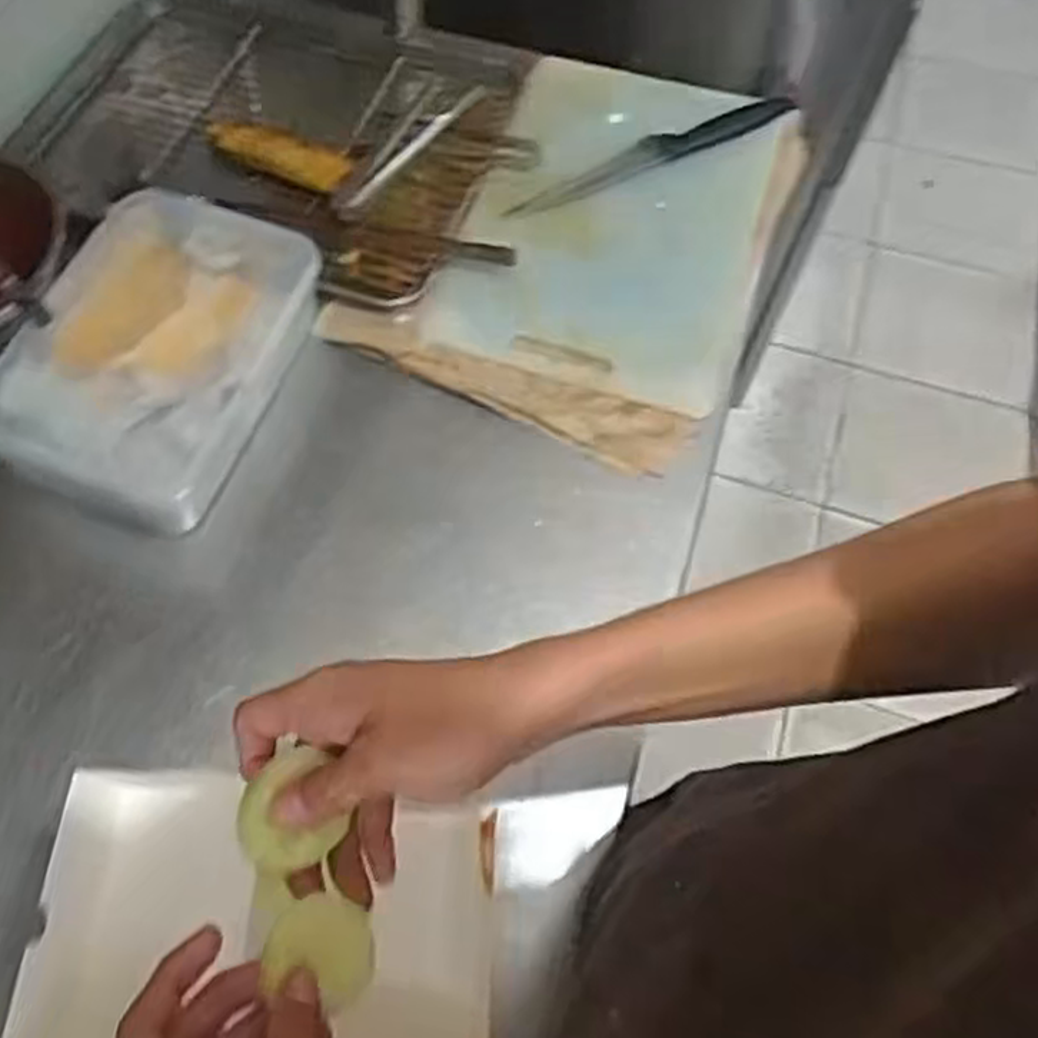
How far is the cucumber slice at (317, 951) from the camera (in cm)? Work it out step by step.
Endpoints: (329, 890), (329, 1015)
Actual size: about 5.0 cm
Size in pixels = 1015 - 890 = 125 px
Focal length: about 1000 px
Distance = focal length * actual size / size in pixels = 1000 * 5.0 / 125 = 40.0 cm
